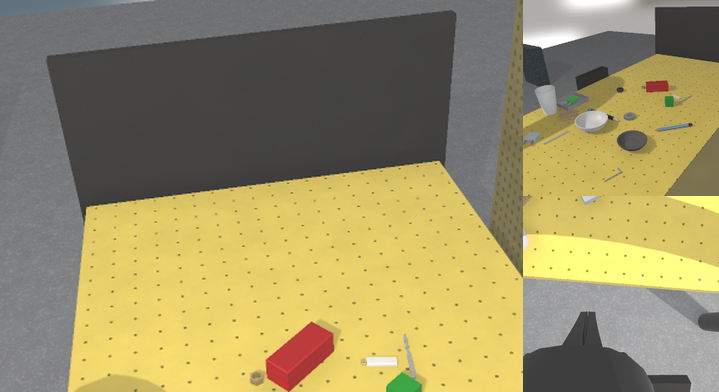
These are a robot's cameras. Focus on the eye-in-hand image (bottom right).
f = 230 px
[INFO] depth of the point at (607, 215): 0.4 m.
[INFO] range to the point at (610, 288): 1.2 m.
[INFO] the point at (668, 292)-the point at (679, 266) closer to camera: The point at (679, 266).
